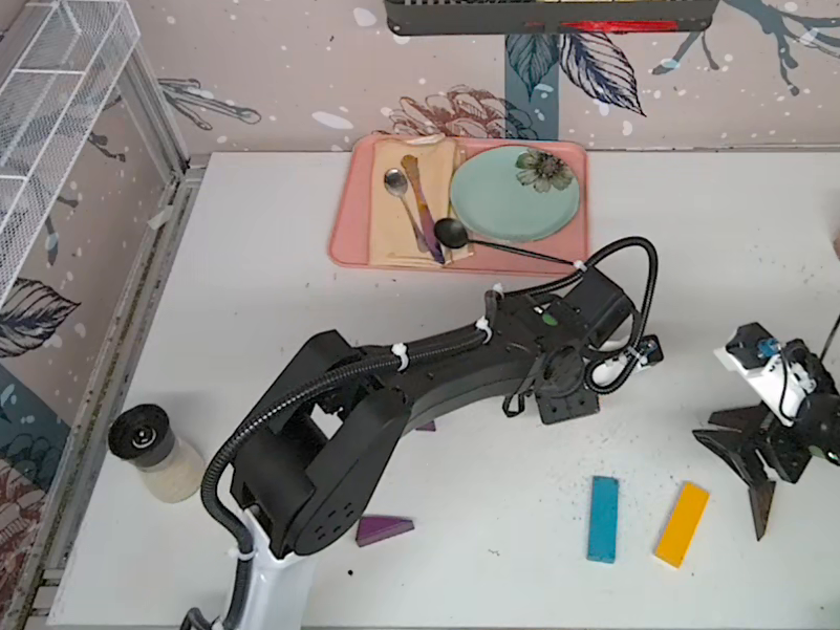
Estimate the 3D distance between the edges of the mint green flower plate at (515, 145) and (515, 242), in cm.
17.9
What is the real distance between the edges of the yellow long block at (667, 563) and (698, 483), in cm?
9.6
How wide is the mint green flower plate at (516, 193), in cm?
19.9
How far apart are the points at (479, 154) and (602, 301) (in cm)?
51.3
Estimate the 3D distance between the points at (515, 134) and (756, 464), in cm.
69.2
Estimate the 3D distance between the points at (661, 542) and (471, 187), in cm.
57.0
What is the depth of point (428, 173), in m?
1.199
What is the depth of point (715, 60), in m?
1.155
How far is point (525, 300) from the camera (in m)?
0.727
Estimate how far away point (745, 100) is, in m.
1.203
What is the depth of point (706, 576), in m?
0.830
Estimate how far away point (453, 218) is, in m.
1.126
